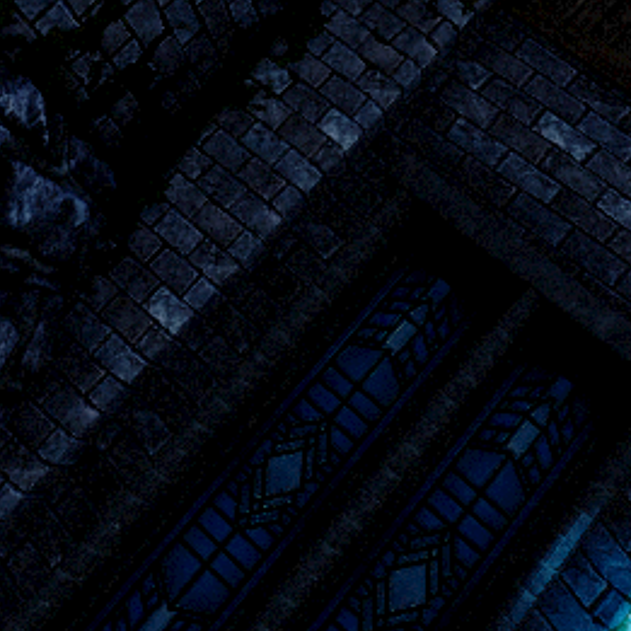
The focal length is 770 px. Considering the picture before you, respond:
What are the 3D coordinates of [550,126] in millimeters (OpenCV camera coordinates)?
(1550, -1250, 4814)

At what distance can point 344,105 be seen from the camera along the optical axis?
4749mm

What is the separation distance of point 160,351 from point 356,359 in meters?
1.22

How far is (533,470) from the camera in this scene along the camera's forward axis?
476cm

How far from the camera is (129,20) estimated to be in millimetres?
4161

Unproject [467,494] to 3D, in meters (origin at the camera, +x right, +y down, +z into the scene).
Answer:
(0.96, 1.06, 4.79)

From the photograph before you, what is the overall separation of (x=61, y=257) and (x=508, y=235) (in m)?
2.56

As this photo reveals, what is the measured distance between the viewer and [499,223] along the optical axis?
15.1 ft

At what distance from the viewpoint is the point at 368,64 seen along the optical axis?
4.78 metres

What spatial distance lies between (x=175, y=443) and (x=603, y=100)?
3417 millimetres

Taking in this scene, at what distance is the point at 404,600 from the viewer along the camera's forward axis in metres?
4.73

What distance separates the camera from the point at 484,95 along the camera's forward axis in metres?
4.93

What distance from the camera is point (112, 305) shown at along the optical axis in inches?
185

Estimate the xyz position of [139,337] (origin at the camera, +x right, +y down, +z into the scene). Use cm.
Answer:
(-97, 9, 463)

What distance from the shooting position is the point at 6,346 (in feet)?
14.3
